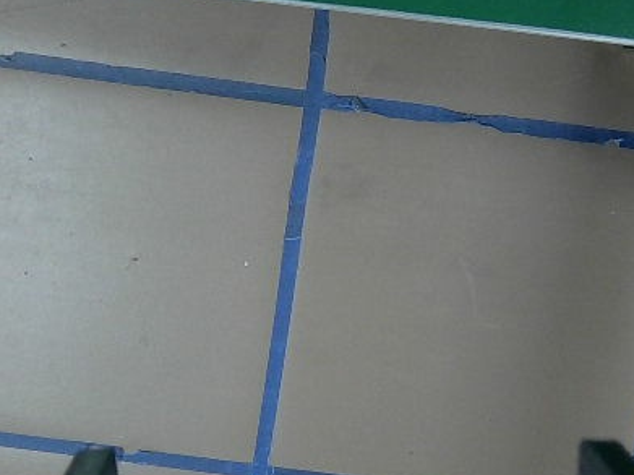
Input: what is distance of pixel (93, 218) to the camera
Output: 44.5 cm.
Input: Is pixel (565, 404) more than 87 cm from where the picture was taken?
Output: No.
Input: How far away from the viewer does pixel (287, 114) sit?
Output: 43.1 cm.
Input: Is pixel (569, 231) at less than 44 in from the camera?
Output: Yes.
